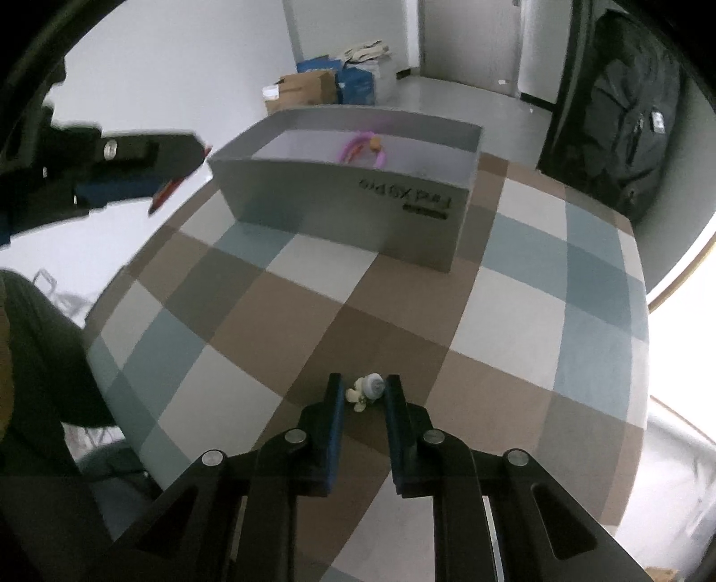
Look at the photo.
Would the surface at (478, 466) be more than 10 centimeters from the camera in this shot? No.
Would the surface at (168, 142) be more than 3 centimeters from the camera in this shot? Yes.
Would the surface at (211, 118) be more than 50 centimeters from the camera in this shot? Yes.
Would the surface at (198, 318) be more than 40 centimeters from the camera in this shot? No.
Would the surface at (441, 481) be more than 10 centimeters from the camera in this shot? No.
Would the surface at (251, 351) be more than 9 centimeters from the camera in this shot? Yes.
